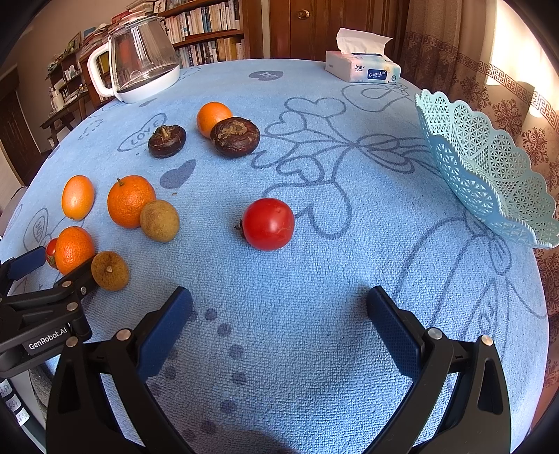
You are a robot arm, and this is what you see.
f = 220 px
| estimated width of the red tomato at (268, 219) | 3 centimetres |
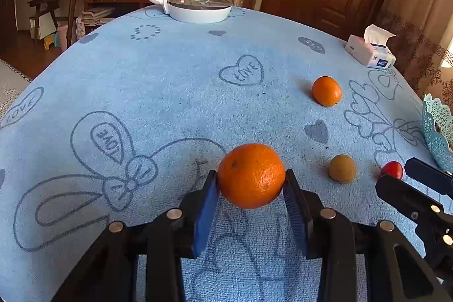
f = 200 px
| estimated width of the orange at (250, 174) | 4 centimetres |
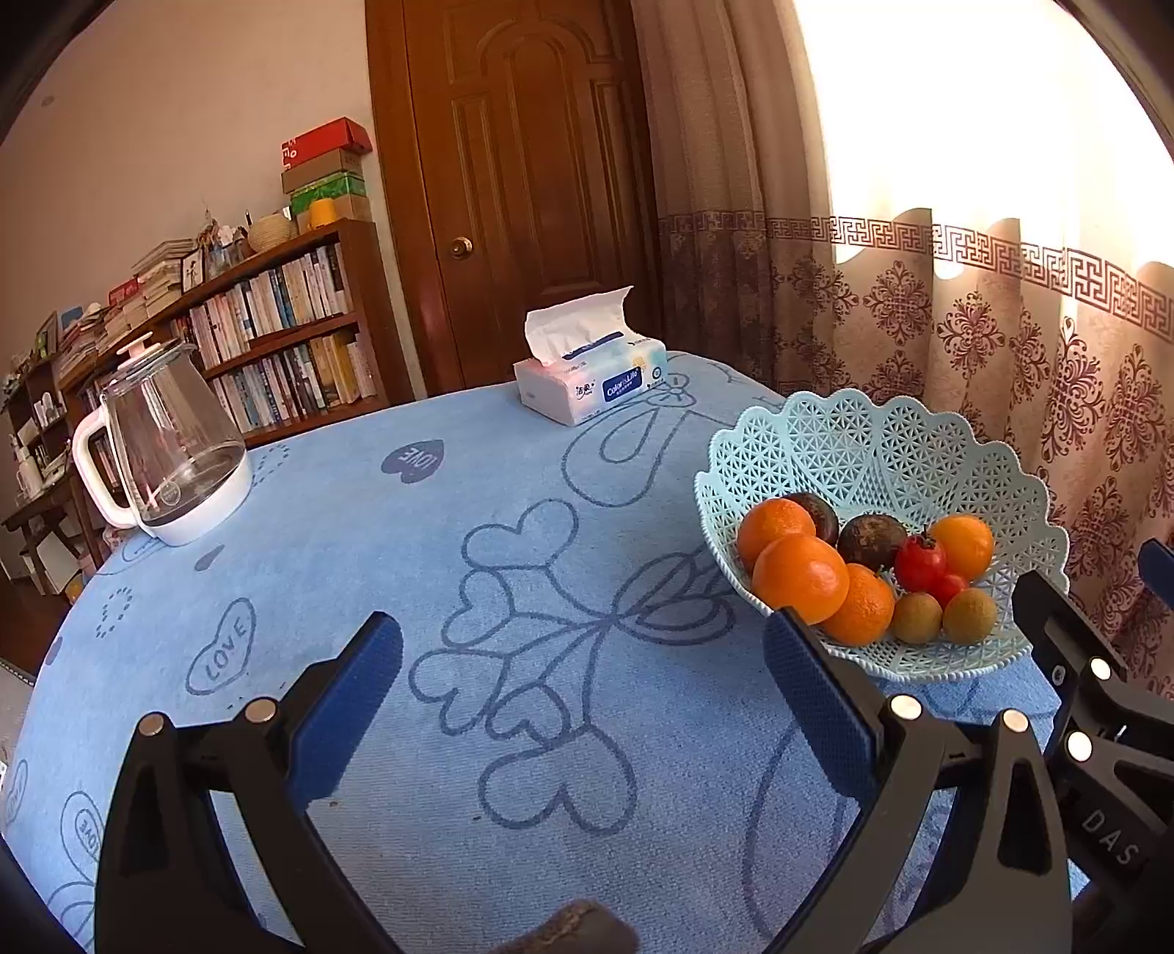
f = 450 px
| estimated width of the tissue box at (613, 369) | 6 centimetres |
